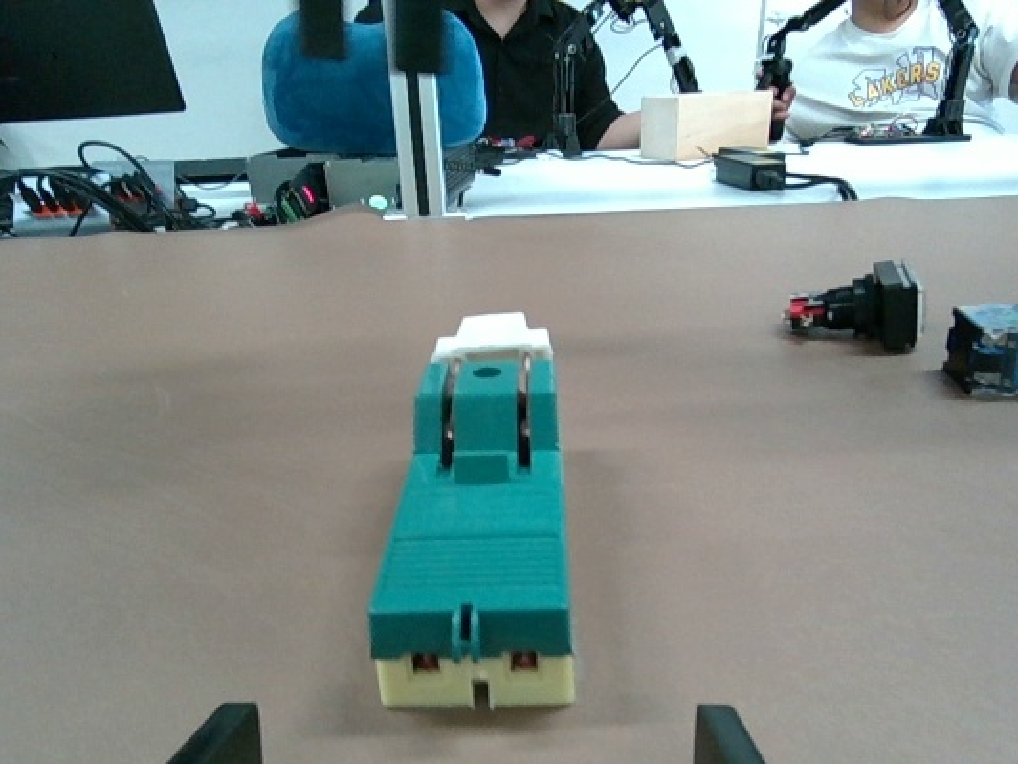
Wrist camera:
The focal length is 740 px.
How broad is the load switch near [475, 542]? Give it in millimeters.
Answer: Around 42mm across.
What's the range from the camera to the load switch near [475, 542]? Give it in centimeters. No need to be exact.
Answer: It's about 17cm away.
